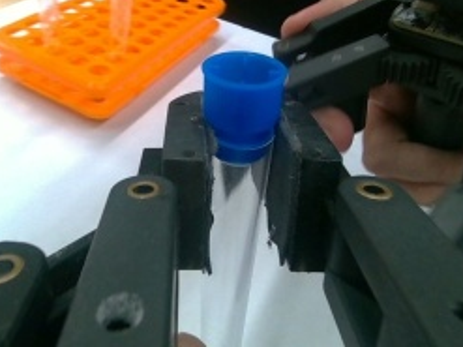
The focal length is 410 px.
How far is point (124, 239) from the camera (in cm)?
6.1
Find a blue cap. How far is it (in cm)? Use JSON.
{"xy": [242, 109], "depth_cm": 9.0}
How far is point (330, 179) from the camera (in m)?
0.08
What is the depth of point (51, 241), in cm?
25.5
